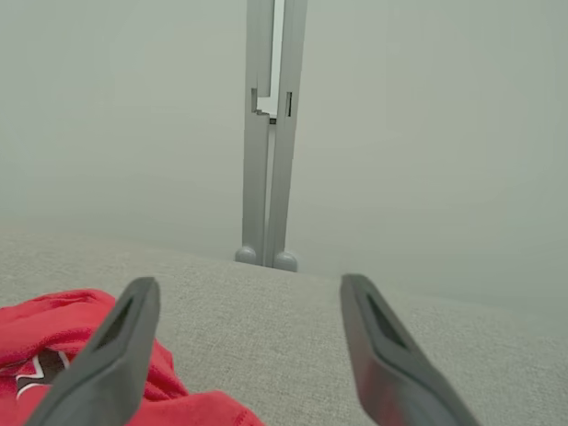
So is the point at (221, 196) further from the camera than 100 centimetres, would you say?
No.

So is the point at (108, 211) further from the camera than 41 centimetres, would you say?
Yes.

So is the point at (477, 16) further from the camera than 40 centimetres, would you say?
Yes.

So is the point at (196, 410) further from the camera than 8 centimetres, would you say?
Yes.

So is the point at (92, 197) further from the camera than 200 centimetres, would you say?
No.

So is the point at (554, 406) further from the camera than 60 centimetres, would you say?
No.

